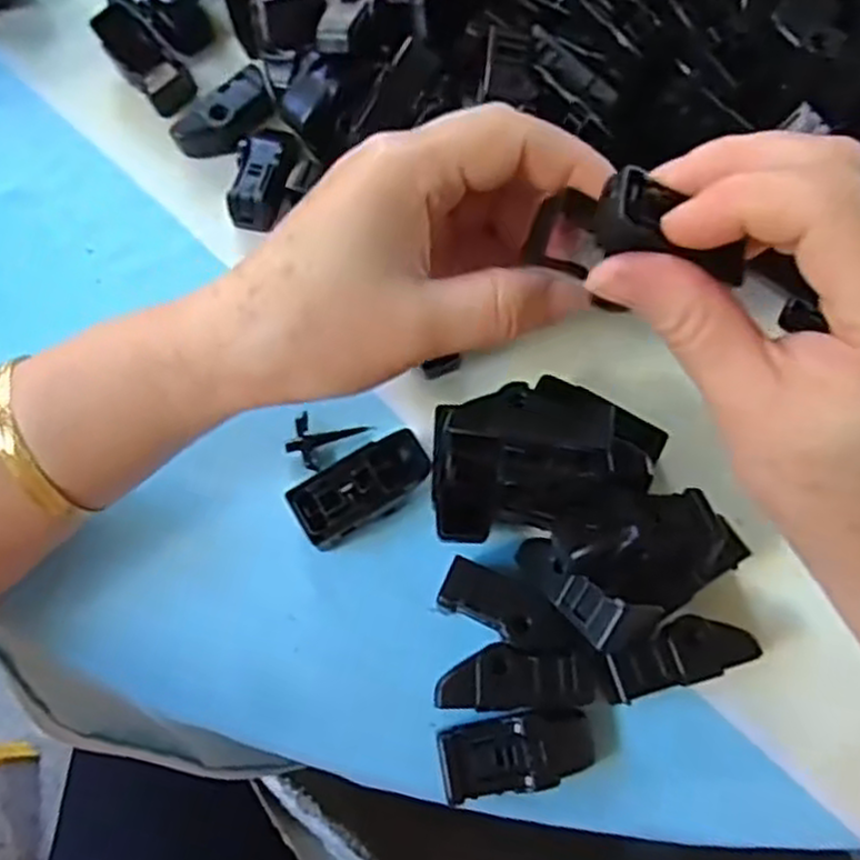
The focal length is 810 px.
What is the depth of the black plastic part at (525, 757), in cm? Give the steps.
Edge pixels: (441, 767), (593, 741)
True size ≈ 4.9 cm
Apparent size = √((593 − 441)² + (767 − 741)²) = 154 px
Depth = focal length × true size / apparent size = 810 × 4.9 / 154 = 25.8 cm
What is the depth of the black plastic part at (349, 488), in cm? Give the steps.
Edge pixels: (299, 524), (424, 450)
True size ≈ 5.1 cm
Apparent size = √((424 − 299)² + (524 − 450)²) = 145 px
Depth = focal length × true size / apparent size = 810 × 5.1 / 145 = 28.5 cm
